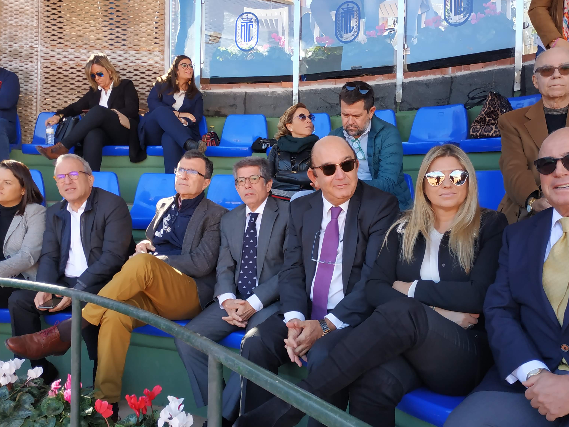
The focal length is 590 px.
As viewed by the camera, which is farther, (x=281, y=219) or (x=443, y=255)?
(x=281, y=219)

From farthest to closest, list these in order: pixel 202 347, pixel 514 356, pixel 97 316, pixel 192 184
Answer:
pixel 192 184, pixel 97 316, pixel 514 356, pixel 202 347

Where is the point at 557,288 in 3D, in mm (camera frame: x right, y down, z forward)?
(812, 225, 1751)

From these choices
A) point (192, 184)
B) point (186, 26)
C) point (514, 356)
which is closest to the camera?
point (514, 356)

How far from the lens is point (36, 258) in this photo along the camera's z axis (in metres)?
3.51

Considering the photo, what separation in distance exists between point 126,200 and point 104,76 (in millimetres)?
1254

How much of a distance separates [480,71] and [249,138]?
2.12 m

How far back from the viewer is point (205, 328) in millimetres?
2815

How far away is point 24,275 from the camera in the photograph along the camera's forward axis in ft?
11.7

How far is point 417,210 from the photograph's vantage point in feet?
7.48

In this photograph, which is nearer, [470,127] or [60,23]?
[470,127]

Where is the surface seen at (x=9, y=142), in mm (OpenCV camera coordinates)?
(-2519, -652, 5412)

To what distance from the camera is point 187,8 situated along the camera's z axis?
6.49 meters

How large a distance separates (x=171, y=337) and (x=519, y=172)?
1864 mm

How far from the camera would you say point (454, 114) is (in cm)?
462

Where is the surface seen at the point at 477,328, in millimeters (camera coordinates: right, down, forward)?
(705, 421, 2149)

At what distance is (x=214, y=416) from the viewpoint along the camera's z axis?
1302 mm

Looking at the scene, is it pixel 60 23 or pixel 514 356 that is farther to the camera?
pixel 60 23

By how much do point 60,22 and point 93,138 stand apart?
7.88 ft

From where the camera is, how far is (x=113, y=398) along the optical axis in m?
2.66

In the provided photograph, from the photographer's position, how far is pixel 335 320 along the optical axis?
2427 mm

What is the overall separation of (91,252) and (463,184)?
84.4 inches

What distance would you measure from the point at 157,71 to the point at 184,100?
1.50 meters
